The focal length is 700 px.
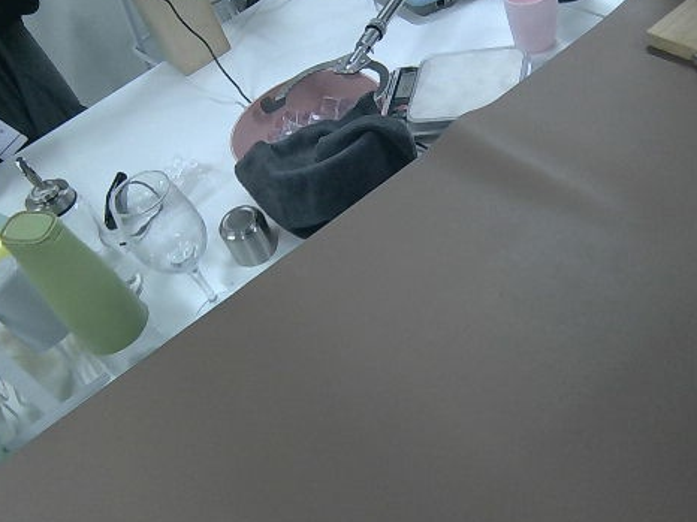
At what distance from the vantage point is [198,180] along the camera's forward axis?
38.49 inches

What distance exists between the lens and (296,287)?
0.664 meters

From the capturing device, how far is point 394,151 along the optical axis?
793mm

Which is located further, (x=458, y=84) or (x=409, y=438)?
(x=458, y=84)

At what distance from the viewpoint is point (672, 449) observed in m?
0.464

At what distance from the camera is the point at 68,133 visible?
118.6cm

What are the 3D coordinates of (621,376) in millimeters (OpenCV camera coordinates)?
(206, 87, 510)

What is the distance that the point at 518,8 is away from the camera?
917mm

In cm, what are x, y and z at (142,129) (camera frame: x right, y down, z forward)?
(-32.3, -20.7, 112.8)

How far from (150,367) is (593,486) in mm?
401

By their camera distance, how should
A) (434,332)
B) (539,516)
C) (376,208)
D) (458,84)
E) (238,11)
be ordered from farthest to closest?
(238,11) > (458,84) > (376,208) > (434,332) > (539,516)

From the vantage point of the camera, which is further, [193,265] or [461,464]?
[193,265]

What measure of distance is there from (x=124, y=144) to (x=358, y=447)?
75.2 cm

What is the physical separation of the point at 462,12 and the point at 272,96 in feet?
1.215

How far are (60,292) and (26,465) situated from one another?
0.154 metres

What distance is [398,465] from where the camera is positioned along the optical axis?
515mm

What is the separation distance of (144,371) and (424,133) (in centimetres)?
45.7

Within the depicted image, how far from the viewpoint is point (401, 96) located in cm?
94.3

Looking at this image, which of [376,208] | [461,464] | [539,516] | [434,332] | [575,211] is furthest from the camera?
[376,208]

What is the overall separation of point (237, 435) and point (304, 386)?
6.8 centimetres

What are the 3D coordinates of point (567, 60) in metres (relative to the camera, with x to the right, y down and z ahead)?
(0.244, -0.223, 0.771)

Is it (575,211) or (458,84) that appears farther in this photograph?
(458,84)

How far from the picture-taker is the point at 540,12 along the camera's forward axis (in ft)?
2.995
